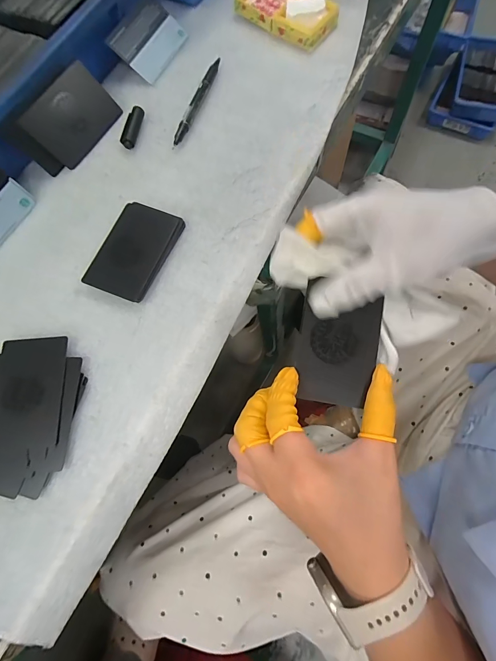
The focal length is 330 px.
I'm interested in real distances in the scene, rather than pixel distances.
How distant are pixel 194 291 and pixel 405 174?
4.015 feet

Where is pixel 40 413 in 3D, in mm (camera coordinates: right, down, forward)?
(-160, 64, 262)

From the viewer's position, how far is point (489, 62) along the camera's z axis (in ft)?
3.880

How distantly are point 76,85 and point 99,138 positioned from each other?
44 mm

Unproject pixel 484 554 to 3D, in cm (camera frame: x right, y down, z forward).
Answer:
(13.5, 12.7, 18.1)

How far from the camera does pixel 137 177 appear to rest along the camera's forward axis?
0.323 meters

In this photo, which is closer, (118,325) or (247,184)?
(118,325)

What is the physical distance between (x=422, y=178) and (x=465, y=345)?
1079 mm

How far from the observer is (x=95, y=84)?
12.82 inches

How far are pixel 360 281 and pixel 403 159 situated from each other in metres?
1.236

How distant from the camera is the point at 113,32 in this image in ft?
1.116

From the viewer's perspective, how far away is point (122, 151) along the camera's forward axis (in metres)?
0.336

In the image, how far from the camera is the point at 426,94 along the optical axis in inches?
51.43

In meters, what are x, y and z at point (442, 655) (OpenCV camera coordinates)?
(0.112, 0.186, 0.184)

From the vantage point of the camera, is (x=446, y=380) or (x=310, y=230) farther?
(x=446, y=380)

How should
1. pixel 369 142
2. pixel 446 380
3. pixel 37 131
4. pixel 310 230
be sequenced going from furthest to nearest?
pixel 369 142, pixel 446 380, pixel 37 131, pixel 310 230

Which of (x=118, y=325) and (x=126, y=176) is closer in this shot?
(x=118, y=325)

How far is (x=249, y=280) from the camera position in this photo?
0.948ft

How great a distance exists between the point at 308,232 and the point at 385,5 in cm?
36.6

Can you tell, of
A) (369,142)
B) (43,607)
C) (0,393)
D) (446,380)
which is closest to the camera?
(43,607)

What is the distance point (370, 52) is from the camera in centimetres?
35.1

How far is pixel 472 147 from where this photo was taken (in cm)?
116.0

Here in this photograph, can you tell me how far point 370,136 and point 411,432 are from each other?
3.364 feet
